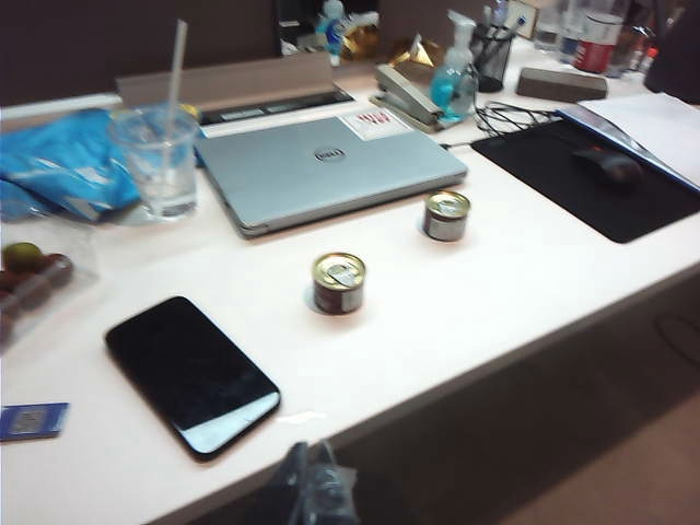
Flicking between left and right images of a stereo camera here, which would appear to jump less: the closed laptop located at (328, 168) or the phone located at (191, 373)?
the closed laptop
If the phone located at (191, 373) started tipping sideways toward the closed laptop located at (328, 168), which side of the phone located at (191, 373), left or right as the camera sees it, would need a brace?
right
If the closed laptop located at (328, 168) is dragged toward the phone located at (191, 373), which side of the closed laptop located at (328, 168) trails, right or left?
right
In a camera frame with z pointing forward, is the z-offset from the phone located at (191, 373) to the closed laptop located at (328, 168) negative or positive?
positive
